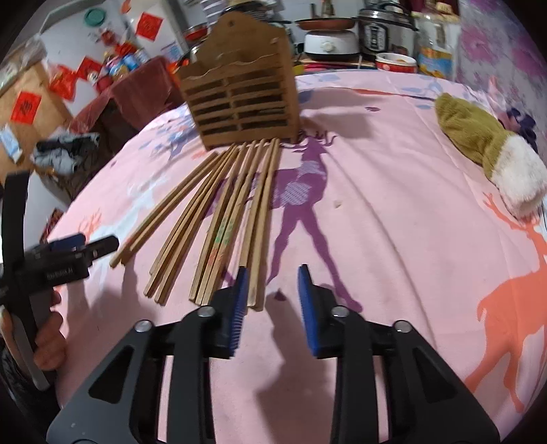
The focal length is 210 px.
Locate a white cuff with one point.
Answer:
(519,175)

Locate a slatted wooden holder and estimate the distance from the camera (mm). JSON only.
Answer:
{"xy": [239, 95], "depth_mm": 225}

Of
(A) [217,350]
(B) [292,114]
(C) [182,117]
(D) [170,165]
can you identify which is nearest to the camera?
(A) [217,350]

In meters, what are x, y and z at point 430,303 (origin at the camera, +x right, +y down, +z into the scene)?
(0.102, 0.055, 0.101)

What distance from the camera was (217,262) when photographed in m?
0.159

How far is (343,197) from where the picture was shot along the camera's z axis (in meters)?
0.173

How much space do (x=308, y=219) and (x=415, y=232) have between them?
88 mm

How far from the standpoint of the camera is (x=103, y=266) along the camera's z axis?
7.32 inches

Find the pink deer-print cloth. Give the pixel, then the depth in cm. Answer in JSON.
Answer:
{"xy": [392, 212], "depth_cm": 15.1}

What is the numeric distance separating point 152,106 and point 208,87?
1.838 meters

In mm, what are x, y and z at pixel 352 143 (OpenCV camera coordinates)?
(91, -87, 221)

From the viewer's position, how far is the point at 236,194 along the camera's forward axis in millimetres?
207

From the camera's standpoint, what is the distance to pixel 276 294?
0.134 metres

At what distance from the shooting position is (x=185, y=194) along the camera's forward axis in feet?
0.764

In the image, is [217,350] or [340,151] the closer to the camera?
[217,350]

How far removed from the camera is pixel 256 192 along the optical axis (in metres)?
0.202

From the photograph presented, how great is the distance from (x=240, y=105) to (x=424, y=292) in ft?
0.892

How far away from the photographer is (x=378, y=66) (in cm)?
41.8

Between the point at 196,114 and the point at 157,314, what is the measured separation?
0.255 m

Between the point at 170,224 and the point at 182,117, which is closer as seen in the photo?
the point at 170,224
